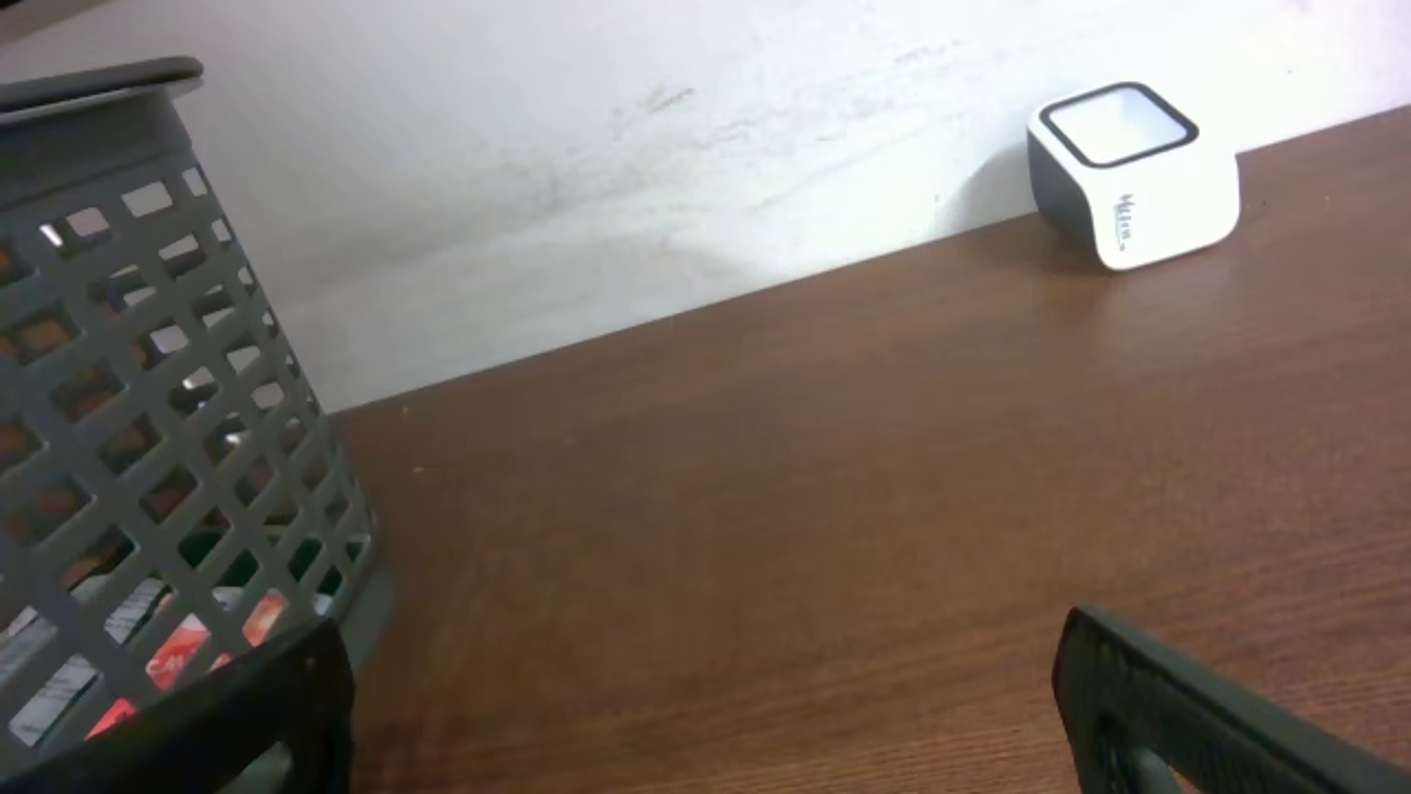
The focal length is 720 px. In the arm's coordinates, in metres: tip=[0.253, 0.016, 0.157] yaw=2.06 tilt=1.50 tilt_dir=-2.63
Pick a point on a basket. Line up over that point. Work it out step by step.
Basket: at (153, 442)
Where the gripper would land: below the image
Offset right in the image ≈ -0.228 m
Offset up in the image ≈ 0.163 m
Image right, in the arm's axes = (cos(yaw), sin(yaw)) = (cos(2.06), sin(2.06)) = (-0.470, 0.883)
Image up, in the arm's axes = (-sin(yaw), cos(yaw)) = (-0.883, -0.470)
Move = offset right × image right + offset up × image up = -0.228 × (-0.470, 0.883) + 0.163 × (-0.883, -0.470) = (-0.037, -0.278) m
New position = tip + move = (0.253, 0.016) + (-0.037, -0.278) = (0.216, -0.262) m
Distance to move = √((-0.037)² + (-0.278)²) = 0.280 m
Lined up before moving (within 0.02 m)? 0.280 ≥ 0.02, so no
